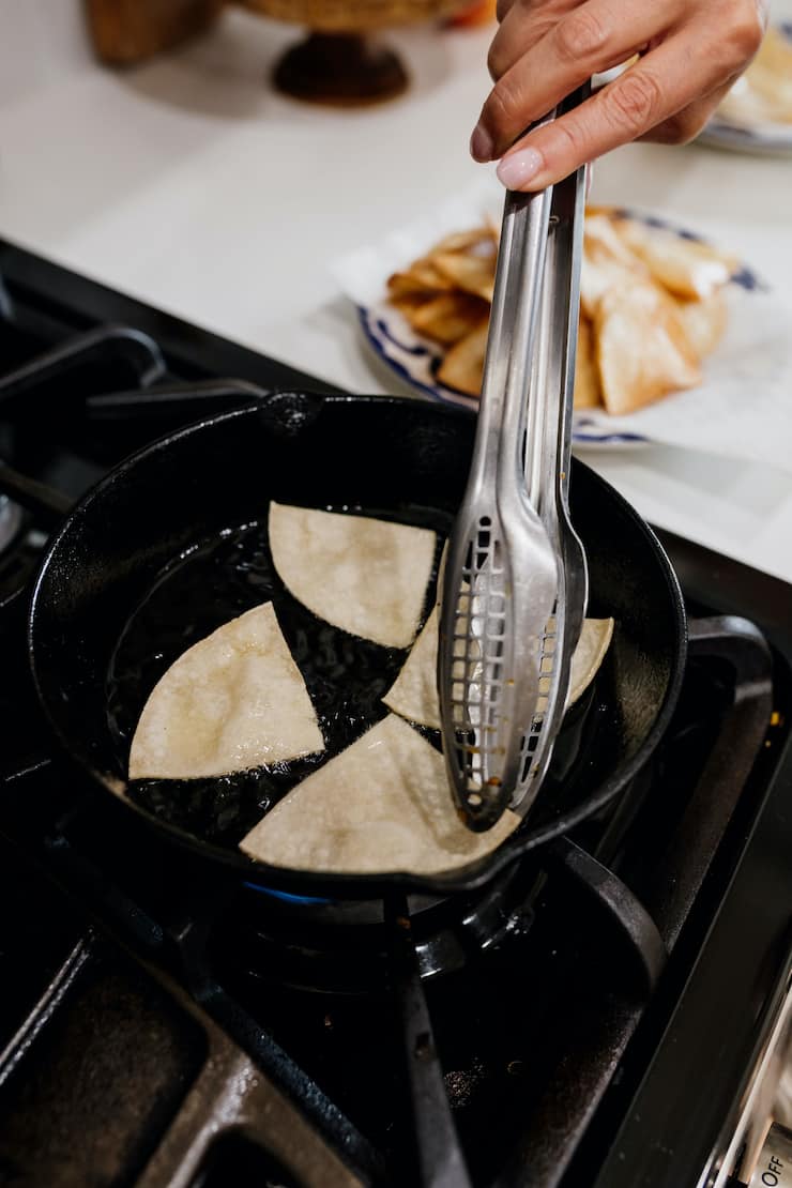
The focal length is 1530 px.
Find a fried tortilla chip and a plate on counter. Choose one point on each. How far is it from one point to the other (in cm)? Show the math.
Fried tortilla chip: at (372, 813), depth: about 57.8 cm
Plate on counter: at (589, 423), depth: about 77.6 cm
Difference in the image plane: about 20.0 cm
Depth difference = 77.6 - 57.8 = 19.8 cm
Total distance = sqrt(difference in the image plane^2 + depth difference^2) = sqrt(20.0^2 + 19.8^2) = 28.1 cm
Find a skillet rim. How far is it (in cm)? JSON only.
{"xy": [332, 879], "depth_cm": 50.1}
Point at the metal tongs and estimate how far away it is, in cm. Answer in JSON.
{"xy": [516, 519], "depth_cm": 55.0}
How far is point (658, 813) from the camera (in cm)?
64.2
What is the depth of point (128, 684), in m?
0.635
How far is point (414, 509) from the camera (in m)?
0.717
